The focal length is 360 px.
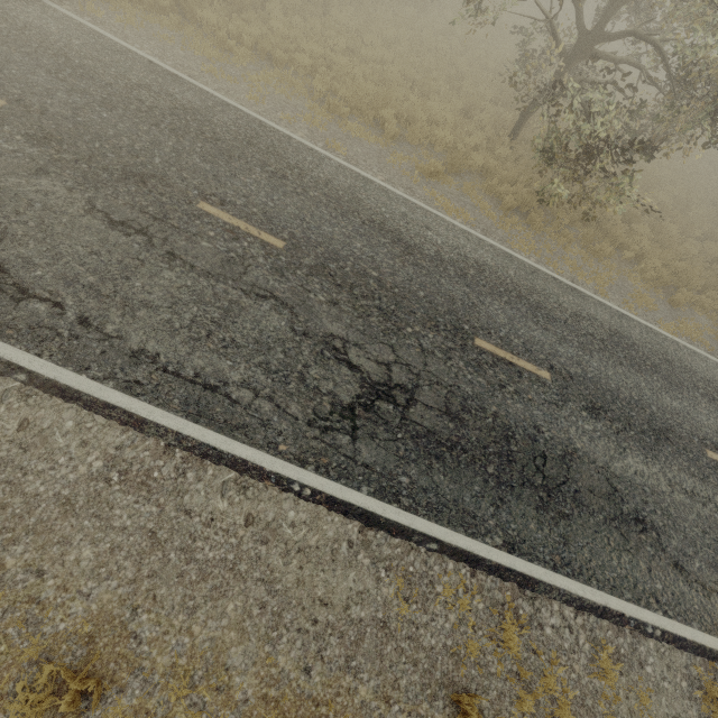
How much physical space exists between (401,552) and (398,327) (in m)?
3.65

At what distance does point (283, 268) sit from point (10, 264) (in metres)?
3.71

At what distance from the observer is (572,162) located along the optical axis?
977cm

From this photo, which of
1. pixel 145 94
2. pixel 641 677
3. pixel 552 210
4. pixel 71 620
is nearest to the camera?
pixel 71 620

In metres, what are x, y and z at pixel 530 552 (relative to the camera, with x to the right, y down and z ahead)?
(2.58, 2.92, 5.42)

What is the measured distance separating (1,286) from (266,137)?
594 centimetres

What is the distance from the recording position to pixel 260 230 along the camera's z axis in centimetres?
660

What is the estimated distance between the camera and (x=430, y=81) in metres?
12.4

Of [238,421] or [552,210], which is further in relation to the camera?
[552,210]

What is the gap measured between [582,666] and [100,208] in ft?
32.5

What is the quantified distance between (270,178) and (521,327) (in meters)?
6.16

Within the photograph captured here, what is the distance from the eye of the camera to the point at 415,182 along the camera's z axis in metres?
9.66

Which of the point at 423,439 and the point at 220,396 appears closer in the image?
the point at 220,396

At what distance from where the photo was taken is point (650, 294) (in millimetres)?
11156

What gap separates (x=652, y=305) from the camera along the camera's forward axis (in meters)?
10.8

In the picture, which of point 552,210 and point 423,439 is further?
point 552,210

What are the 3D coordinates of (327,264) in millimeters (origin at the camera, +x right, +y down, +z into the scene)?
(-601, -1782, 6750)

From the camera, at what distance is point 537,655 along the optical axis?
16.1ft

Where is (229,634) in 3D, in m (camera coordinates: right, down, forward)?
(-1.42, 3.03, 3.95)

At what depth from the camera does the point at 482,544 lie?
524 centimetres

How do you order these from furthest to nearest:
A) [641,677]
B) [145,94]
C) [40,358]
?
[145,94] → [641,677] → [40,358]

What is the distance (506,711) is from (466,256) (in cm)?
793

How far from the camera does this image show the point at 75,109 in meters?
6.54
